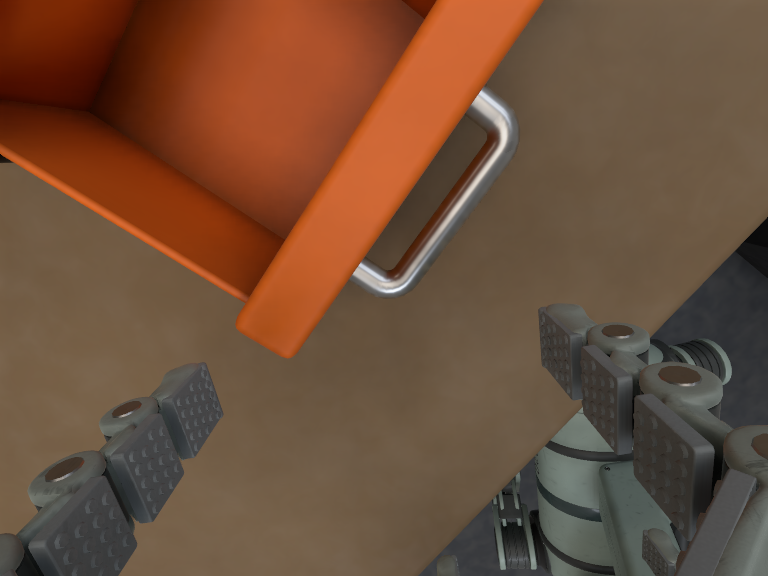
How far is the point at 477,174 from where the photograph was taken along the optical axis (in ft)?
0.666

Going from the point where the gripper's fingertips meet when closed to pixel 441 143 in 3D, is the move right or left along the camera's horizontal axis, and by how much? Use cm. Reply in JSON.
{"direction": "right", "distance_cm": 2.5}

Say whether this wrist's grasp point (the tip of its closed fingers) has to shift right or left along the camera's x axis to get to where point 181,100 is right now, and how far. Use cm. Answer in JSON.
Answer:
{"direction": "left", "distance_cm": 11.8}

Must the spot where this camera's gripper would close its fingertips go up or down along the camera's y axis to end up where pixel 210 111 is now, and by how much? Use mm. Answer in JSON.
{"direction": "up", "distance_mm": 133}

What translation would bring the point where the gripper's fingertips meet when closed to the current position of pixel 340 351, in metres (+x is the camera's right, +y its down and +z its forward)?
(-0.030, 0.023, 0.172)

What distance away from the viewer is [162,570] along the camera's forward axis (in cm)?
38.9

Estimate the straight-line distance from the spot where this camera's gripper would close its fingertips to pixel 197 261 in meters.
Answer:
0.091

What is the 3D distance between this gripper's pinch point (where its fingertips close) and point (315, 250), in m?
0.050

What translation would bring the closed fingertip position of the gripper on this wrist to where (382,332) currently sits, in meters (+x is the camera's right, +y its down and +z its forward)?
(0.002, 0.007, 0.168)

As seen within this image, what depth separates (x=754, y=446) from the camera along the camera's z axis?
6.9 centimetres

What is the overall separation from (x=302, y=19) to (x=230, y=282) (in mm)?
161

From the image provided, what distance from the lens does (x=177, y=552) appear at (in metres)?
0.382

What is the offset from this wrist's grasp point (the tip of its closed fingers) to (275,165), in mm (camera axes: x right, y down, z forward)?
(-65, -103, 113)

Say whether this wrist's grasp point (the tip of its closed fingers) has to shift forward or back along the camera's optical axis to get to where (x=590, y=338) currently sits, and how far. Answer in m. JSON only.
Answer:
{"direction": "back", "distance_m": 0.033}

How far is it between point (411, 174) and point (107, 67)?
0.694 ft

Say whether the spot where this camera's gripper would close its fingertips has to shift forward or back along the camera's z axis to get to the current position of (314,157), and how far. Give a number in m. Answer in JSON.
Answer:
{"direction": "forward", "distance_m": 0.111}

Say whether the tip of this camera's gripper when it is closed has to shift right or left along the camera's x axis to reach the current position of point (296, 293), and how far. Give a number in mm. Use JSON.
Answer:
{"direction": "left", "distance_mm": 32}

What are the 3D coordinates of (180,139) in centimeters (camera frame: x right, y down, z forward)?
(-12.5, -9.1, 25.5)

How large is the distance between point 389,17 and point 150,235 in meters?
0.177

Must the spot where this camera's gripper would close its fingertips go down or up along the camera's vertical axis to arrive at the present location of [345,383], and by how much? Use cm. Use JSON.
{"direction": "down", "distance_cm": 4.9}
